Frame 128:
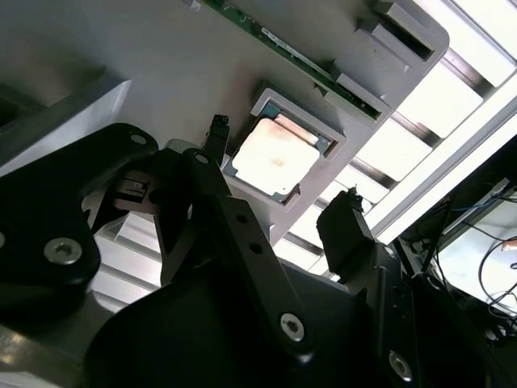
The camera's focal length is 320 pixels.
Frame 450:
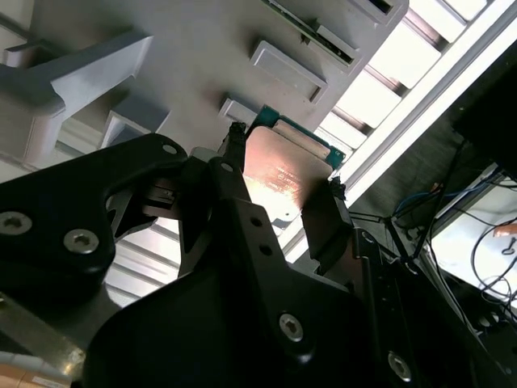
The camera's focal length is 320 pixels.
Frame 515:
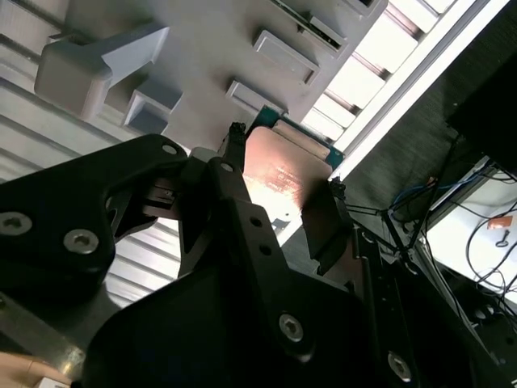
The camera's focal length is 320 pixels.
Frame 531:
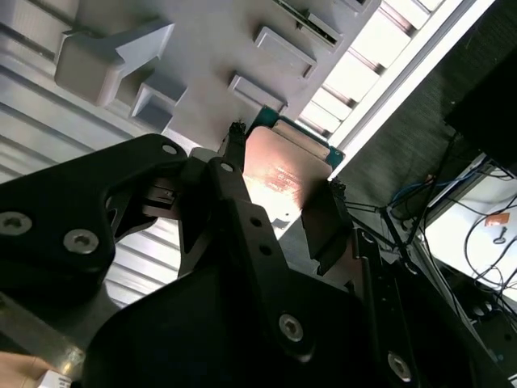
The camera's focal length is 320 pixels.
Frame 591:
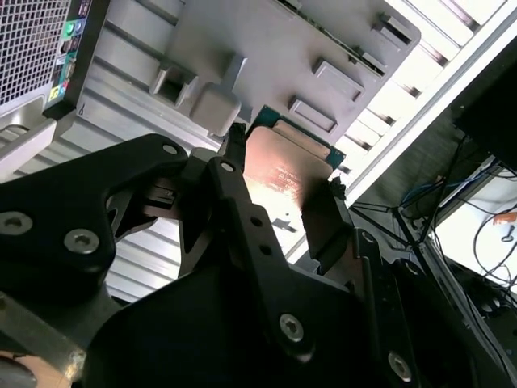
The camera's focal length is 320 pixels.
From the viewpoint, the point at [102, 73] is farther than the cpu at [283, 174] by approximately 8.2 inches.
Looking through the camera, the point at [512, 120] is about 40.7 inches away.
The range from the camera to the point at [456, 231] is 54.3 inches.
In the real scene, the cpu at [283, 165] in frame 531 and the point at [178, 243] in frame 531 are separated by 12.7 inches, point to point.
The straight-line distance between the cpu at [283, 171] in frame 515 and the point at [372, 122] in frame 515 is 8.1 inches.
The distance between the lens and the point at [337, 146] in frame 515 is 13.0 inches.
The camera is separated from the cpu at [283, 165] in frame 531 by 5.7 inches.
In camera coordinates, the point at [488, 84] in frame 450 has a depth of 41.9 inches.
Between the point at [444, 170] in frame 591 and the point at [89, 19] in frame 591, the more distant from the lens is the point at [444, 170] in frame 591.
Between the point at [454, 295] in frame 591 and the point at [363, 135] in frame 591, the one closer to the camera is the point at [363, 135] in frame 591.
